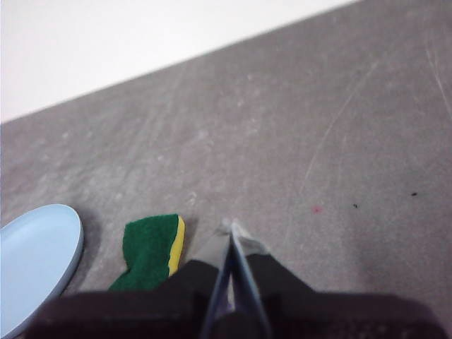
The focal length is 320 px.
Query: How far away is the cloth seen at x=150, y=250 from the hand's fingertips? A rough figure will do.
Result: I estimate 23 cm.
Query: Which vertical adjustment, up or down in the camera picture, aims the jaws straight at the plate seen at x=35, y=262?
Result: Go down.
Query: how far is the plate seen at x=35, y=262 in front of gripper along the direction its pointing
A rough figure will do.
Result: 24 cm in the pointing direction.
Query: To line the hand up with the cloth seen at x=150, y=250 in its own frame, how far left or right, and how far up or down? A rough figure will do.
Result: Move 8 cm left and 12 cm down.
